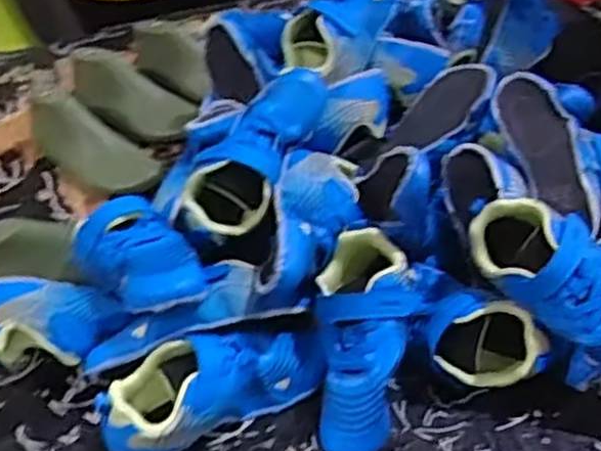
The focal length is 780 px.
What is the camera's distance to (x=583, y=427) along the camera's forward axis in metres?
0.688

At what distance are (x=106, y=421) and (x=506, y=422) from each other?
351 millimetres

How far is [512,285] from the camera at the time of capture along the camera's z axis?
664 millimetres

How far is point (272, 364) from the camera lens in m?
0.711

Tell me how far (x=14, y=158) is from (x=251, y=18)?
37.6 centimetres

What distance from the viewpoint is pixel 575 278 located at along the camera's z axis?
0.646 m

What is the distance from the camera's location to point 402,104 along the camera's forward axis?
94.8 cm

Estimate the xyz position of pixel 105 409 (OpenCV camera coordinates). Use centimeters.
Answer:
(-16.3, 15.5, 66.5)

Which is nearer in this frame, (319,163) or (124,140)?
(319,163)

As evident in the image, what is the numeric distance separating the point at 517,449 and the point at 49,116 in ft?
2.195

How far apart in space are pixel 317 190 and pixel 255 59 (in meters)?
0.263

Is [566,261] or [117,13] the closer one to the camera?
[566,261]

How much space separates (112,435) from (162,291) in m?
0.128

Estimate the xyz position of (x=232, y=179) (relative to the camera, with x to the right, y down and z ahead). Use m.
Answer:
(-0.065, -0.044, 0.768)

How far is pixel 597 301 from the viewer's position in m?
0.648

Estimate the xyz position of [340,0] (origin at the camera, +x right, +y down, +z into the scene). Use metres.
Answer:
(0.050, -0.275, 0.972)

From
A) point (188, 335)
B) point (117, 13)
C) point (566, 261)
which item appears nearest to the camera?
point (566, 261)

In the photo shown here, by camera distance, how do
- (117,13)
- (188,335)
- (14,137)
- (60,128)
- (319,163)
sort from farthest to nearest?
(117,13)
(14,137)
(60,128)
(319,163)
(188,335)

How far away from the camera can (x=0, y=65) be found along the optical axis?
1237mm

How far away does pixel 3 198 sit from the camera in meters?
1.010

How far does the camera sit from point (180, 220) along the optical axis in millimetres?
797

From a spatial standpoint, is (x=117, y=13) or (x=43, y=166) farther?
(x=117, y=13)

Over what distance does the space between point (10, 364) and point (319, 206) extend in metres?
0.345
